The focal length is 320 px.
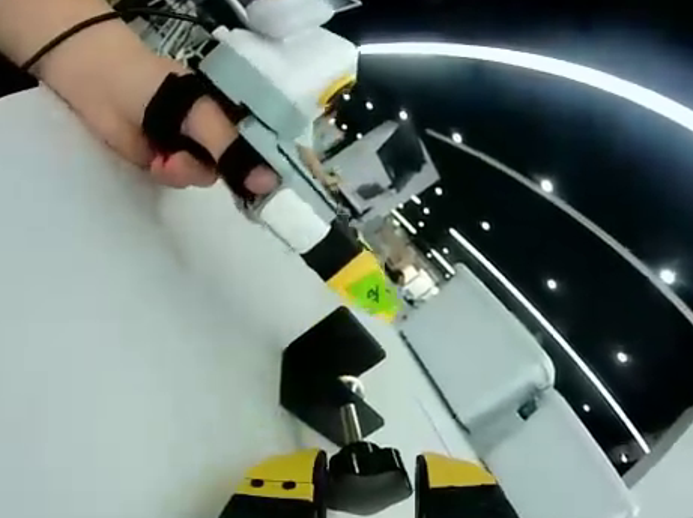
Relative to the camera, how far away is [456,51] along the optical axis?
2328mm

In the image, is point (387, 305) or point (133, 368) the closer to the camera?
point (133, 368)

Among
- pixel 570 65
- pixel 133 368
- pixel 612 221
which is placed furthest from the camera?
pixel 612 221

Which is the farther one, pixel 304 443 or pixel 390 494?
pixel 304 443

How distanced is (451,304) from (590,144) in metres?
2.529

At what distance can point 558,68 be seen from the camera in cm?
147.9

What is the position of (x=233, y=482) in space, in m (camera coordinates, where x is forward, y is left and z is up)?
(0.084, 0.041, -0.074)

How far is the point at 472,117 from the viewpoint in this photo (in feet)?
11.383

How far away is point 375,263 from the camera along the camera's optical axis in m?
0.163

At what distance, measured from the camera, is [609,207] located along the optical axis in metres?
2.228

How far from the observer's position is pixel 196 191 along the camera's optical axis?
0.249m

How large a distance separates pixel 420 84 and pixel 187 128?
4.610 m

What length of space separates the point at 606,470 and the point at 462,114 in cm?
410.1

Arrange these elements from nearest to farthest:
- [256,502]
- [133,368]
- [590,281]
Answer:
[256,502] → [133,368] → [590,281]

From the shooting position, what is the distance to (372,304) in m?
0.170

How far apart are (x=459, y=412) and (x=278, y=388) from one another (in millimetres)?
675

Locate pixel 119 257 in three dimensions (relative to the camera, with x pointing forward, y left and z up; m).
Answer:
(0.111, 0.098, 0.004)

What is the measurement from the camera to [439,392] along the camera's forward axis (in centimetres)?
77.7

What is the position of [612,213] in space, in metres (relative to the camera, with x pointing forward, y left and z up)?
(2.224, -2.496, 0.536)

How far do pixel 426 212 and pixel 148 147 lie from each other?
5.267 m

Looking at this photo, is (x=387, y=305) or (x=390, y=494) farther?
(x=387, y=305)

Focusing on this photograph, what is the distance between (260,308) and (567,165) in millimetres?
3367

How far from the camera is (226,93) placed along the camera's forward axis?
0.434ft
